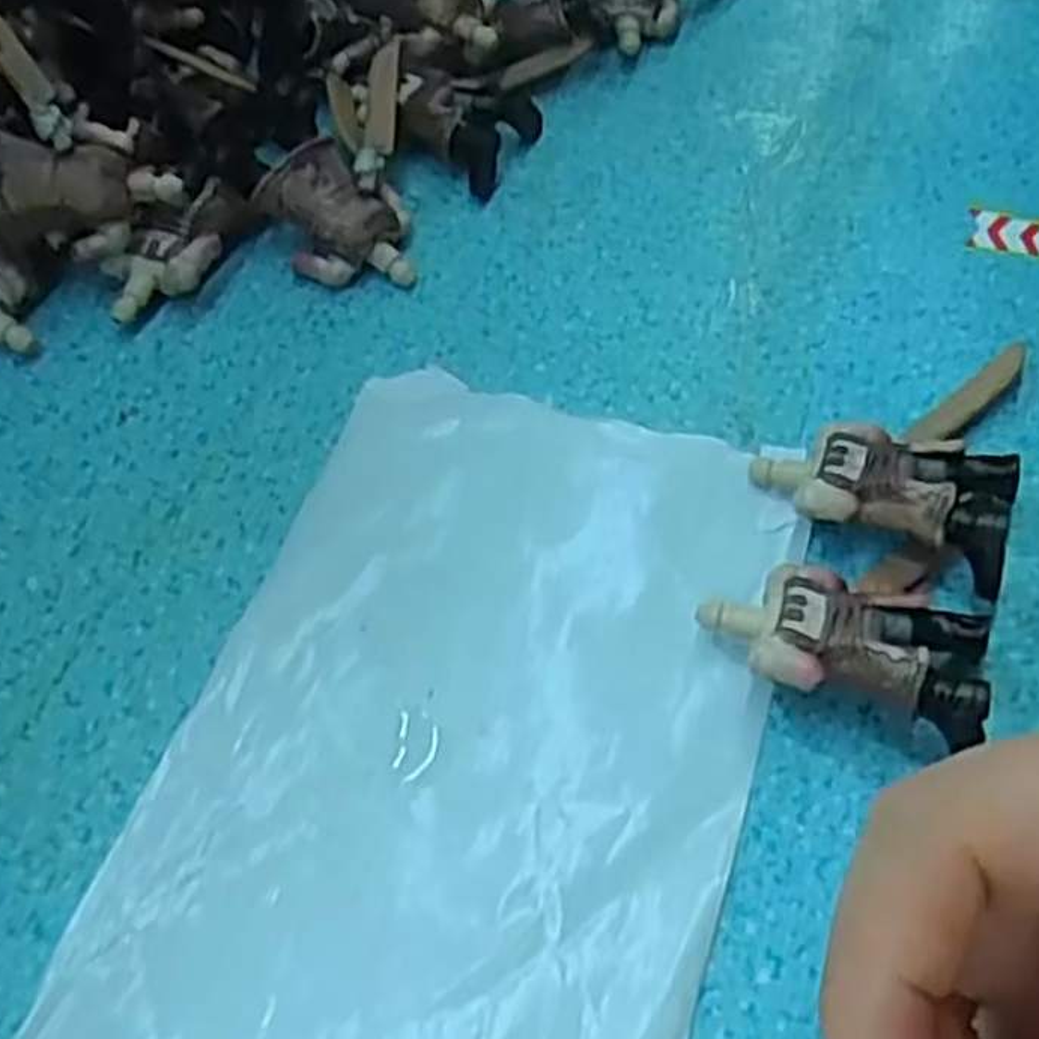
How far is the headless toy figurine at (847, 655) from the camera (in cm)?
25.1
